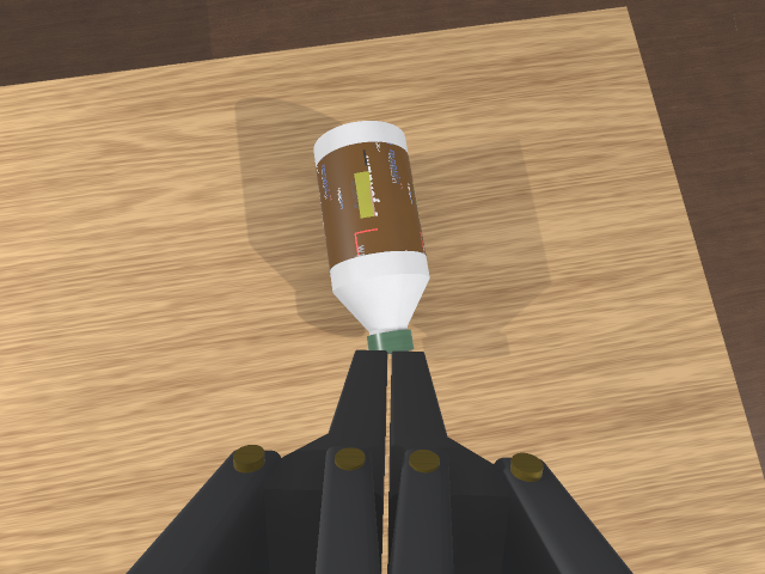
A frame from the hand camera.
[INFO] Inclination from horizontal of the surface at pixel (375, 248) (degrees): 2°
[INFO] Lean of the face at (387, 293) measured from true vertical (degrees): 55°
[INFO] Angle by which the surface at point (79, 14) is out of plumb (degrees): 90°
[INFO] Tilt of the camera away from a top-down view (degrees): 11°
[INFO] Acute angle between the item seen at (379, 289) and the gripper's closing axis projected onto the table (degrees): 80°
